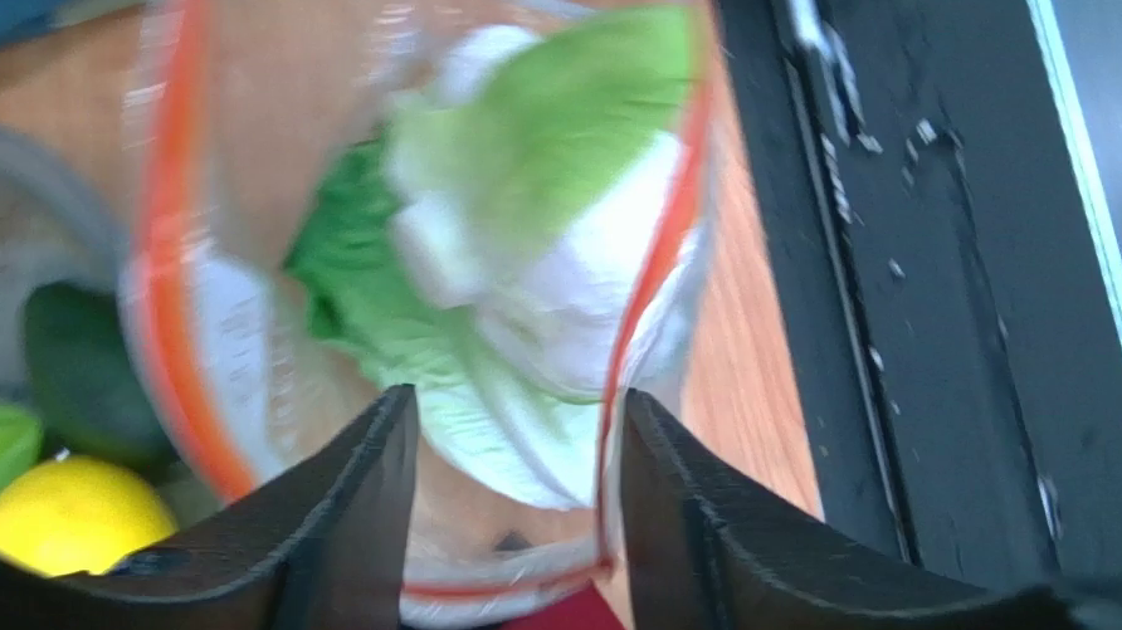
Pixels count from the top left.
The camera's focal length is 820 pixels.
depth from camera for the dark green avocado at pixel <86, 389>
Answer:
333 mm
